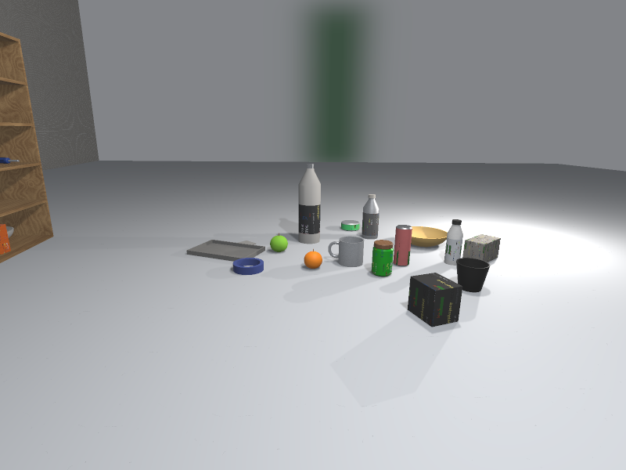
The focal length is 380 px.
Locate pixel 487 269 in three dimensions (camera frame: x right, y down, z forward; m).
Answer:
(0.485, 0.094, 1.042)

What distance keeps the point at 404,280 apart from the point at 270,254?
0.495 m

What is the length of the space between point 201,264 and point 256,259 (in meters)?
0.186

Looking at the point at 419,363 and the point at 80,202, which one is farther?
the point at 80,202

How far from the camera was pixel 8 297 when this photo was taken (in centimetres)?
98.4

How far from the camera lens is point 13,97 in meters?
1.385

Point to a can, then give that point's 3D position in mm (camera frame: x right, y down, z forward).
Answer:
(402, 245), at (295, 35, 1238)

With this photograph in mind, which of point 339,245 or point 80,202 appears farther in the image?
point 80,202

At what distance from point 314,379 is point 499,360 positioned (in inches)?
14.69

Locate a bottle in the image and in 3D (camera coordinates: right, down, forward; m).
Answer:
[454, 243], at (0.475, 0.028, 1.262)

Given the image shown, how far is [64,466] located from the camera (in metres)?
0.494

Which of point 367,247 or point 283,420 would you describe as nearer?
point 283,420

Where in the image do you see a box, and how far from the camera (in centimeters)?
(482, 247), 127.4 centimeters

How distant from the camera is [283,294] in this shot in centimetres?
103.1

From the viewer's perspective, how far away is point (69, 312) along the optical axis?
910 millimetres

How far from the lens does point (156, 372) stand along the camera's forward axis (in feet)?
2.261

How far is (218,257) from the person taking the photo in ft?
4.270

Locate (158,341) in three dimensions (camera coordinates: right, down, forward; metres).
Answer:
(-0.325, 0.224, 0.789)

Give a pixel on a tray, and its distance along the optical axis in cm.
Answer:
(225, 250), 139.2 cm

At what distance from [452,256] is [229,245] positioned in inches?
32.11

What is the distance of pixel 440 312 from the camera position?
86.6cm
